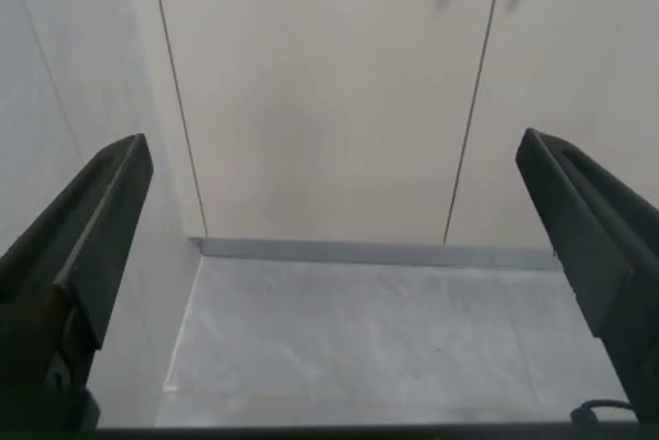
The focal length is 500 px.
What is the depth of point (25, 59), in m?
0.459
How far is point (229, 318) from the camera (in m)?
0.898
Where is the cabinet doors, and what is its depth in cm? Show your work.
Pixel: (333, 57)
Endpoints: (175, 65), (478, 65)
Span in the image = 478 - 175 = 303 px
True span ≈ 39.0 cm
Distance from the camera = focal length · true span / span in the image = 500 · 39.0 / 303 = 64.4 cm
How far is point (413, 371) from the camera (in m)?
0.819
